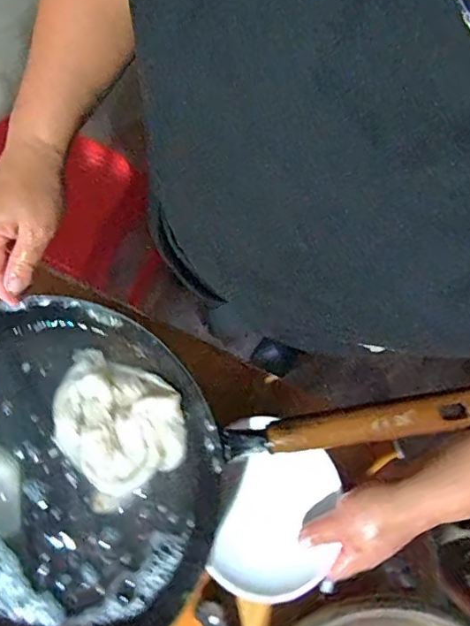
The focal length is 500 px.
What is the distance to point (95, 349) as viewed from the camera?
527 mm

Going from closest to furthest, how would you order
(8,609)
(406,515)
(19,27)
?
(406,515), (8,609), (19,27)

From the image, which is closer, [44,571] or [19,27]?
[44,571]

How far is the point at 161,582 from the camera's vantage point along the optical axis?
0.492 metres

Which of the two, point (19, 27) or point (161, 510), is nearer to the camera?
point (161, 510)

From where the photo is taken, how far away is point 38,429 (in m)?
0.516

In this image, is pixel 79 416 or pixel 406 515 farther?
pixel 79 416

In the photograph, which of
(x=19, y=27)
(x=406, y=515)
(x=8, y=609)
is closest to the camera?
(x=406, y=515)

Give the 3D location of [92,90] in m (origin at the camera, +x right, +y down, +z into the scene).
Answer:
(-0.119, -0.184, 0.387)

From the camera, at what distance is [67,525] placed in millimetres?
506

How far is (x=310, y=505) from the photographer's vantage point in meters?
0.489

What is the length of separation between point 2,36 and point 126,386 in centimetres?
137.8

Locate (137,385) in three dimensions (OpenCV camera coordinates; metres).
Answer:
(-0.103, 0.074, 0.519)

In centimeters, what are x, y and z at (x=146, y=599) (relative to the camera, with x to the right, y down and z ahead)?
(-8.6, 26.6, 49.0)

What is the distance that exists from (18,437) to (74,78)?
359 mm

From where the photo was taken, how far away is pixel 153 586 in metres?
0.492

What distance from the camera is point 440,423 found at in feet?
1.420

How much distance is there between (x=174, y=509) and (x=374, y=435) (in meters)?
0.212

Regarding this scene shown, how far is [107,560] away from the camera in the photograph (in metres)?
0.501

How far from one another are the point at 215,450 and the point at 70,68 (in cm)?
36.4

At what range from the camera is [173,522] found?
0.507 m

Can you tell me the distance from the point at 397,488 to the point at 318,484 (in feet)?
0.282

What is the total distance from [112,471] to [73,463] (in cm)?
4.2
